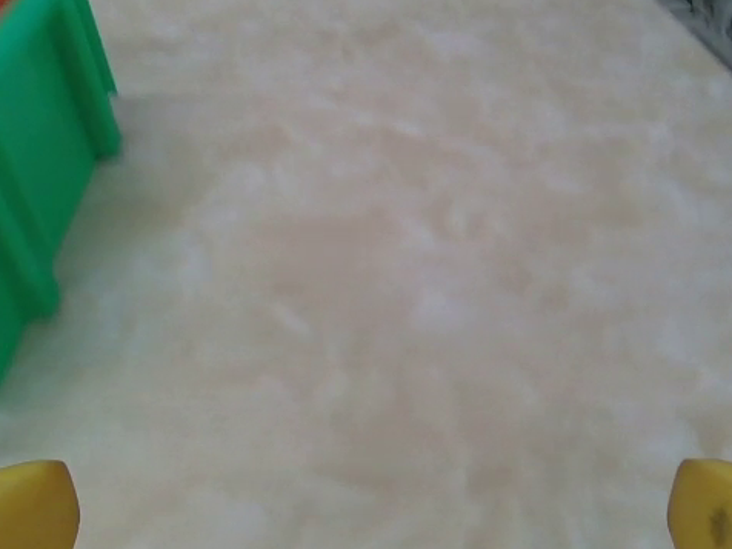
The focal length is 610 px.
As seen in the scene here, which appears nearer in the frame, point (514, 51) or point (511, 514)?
point (511, 514)

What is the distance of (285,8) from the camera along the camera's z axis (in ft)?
1.23

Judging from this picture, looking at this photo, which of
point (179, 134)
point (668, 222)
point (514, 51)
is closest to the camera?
point (668, 222)

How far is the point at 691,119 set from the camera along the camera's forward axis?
0.952ft

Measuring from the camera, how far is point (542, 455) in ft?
0.56

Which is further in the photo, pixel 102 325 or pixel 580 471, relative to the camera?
pixel 102 325

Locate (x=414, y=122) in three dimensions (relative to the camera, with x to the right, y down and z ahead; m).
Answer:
(0.023, -0.073, 0.288)

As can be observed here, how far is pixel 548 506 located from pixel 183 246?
0.508 ft

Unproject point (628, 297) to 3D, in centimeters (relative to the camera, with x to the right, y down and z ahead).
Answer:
(9.3, 0.8, 21.3)

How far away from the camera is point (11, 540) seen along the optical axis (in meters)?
0.08

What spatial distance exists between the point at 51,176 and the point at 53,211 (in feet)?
0.04

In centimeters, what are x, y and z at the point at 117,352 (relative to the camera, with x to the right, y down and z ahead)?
(-8.1, 2.5, 19.7)

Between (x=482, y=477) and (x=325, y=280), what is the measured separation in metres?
0.09

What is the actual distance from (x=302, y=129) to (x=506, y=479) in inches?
7.24

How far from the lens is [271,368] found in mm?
193

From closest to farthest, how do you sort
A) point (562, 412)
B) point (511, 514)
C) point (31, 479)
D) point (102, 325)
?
1. point (31, 479)
2. point (511, 514)
3. point (562, 412)
4. point (102, 325)

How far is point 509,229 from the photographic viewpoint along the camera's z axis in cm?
23.6

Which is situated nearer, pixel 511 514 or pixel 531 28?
pixel 511 514

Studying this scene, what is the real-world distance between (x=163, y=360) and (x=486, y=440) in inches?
4.09

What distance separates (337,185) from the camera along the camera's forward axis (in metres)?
0.26

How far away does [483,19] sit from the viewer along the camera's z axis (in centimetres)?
36.6

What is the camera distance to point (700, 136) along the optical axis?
0.921 feet

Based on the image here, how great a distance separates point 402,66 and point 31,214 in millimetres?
208
